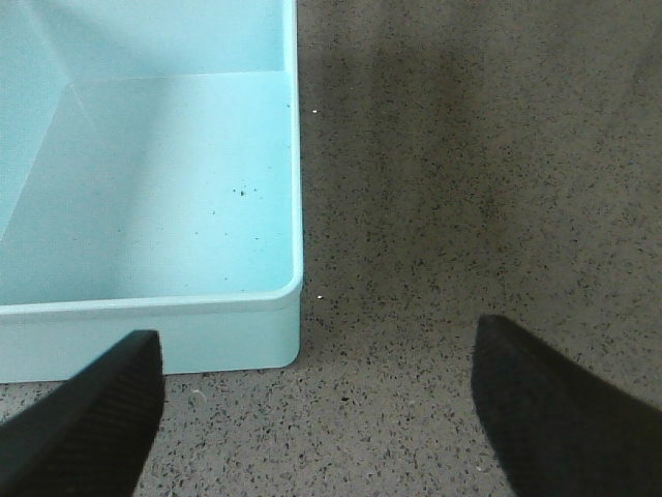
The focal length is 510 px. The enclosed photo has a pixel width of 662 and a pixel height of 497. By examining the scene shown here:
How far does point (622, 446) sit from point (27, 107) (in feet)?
1.563

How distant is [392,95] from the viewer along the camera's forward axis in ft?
1.542

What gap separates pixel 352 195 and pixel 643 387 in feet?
0.747

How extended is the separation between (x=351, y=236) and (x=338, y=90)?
170mm

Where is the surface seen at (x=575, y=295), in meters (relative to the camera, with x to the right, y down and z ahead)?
(0.161, 0.046, 0.338)

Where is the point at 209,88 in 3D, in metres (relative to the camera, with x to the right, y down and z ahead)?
(-0.115, -0.129, 0.479)

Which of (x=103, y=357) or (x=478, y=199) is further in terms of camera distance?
(x=478, y=199)

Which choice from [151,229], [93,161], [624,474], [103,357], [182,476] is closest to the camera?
[624,474]

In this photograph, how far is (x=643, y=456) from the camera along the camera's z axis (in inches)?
2.37

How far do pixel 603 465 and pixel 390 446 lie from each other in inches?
9.38

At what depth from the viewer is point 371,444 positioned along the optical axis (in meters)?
0.285

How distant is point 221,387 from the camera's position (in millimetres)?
307

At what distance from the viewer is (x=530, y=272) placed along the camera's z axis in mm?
350

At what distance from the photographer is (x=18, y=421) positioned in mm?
72

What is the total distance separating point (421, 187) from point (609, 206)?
0.457 feet

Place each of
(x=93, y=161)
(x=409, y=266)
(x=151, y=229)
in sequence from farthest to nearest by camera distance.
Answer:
(x=93, y=161)
(x=151, y=229)
(x=409, y=266)

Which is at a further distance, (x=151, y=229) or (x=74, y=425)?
(x=151, y=229)

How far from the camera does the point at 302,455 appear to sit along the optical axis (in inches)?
11.14

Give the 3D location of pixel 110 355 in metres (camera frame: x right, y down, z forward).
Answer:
(-0.040, 0.023, 0.092)

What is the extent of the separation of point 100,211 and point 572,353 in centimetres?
34.4

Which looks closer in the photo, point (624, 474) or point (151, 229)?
point (624, 474)

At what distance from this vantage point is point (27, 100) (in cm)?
42.3

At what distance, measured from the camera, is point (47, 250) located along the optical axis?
369 millimetres
